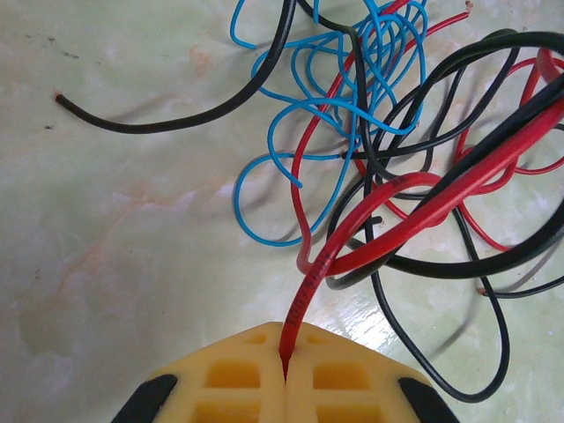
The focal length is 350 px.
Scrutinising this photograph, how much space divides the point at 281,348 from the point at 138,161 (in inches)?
3.78

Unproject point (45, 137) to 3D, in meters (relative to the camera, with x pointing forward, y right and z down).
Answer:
(0.125, -0.086, -0.027)

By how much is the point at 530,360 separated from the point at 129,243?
0.215 metres

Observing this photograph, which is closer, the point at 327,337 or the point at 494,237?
the point at 327,337

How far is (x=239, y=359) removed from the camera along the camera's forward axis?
0.235 feet

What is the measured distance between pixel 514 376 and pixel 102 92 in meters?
0.241

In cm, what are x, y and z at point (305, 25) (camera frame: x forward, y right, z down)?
(17.1, 1.2, -9.2)

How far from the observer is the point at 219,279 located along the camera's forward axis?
0.454ft

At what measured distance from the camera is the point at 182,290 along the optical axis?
0.133m

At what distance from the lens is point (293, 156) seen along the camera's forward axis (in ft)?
0.515

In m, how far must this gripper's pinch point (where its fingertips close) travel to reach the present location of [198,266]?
0.054

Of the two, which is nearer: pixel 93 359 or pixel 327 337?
pixel 327 337

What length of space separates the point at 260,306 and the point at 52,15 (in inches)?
5.48

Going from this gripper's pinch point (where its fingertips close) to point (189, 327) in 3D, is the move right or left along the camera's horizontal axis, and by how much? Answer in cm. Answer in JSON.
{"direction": "left", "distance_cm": 3.7}

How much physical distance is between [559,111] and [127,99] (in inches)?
5.38

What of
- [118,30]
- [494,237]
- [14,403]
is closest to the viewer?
[14,403]

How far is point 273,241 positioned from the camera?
0.482 ft

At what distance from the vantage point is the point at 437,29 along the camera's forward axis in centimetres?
19.9

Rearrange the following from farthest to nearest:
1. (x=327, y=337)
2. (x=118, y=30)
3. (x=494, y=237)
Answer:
(x=494, y=237)
(x=118, y=30)
(x=327, y=337)

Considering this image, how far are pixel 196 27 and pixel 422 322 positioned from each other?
0.567 feet

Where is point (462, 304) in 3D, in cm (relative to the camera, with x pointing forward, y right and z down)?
(17.9, 9.4, 4.9)

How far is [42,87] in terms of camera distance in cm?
12.7

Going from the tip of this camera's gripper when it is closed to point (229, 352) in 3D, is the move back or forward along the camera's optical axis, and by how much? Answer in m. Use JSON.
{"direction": "back", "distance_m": 0.022}

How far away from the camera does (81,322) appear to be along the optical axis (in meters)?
0.120

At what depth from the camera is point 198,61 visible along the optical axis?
14.9 centimetres

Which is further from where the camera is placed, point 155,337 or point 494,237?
point 494,237

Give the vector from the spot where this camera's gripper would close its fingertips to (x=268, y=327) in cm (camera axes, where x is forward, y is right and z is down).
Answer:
(-0.9, -0.5, -0.1)
